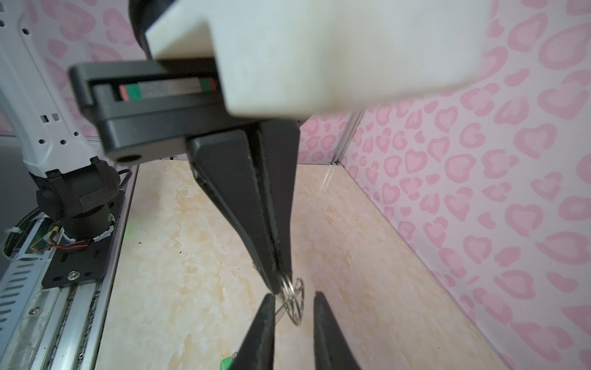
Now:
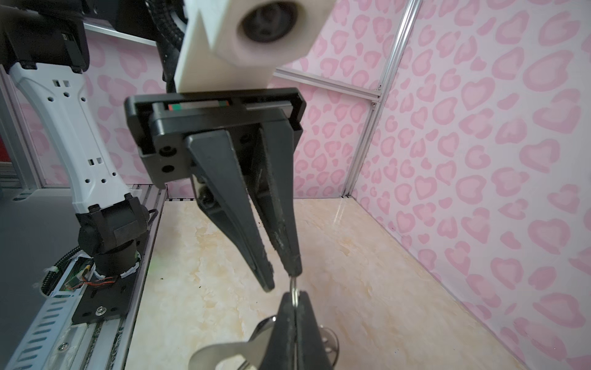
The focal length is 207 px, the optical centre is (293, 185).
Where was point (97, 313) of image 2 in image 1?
[69, 277]
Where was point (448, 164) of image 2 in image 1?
[442, 140]
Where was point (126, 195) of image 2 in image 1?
[93, 159]
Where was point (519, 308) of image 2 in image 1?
[481, 280]
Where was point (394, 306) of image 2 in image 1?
[370, 274]
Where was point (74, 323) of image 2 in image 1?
[44, 287]
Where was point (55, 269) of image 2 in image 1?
[18, 230]
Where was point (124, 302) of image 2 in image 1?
[99, 267]
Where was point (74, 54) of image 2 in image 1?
moved
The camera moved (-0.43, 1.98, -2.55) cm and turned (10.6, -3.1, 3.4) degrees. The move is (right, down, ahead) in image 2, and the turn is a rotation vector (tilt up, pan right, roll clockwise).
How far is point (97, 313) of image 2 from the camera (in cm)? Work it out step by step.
In image 1: (69, 277)
Lens distortion: small, but non-square pixels can throw off triangulation
Depth by eye ≈ 33.1 cm
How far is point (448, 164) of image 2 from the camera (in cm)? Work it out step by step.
In image 1: (442, 140)
Lens distortion: small
Corrected for the turn = (442, 140) rotated by (-10.6, 3.1, -3.4) degrees = (453, 169)
Disparity in x = 453 - 448 = 5 px, too small to triangulate
Depth by eye ≈ 59.3 cm
